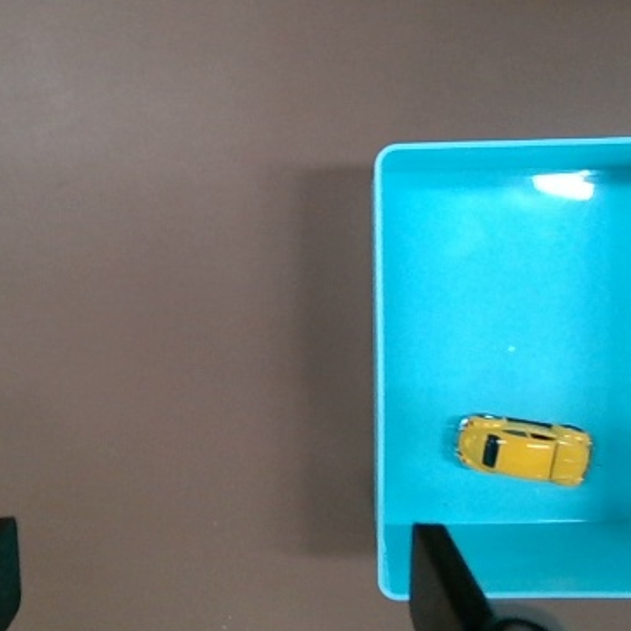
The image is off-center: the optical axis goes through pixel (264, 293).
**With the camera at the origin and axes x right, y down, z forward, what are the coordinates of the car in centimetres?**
20.3, 12.2, 52.2

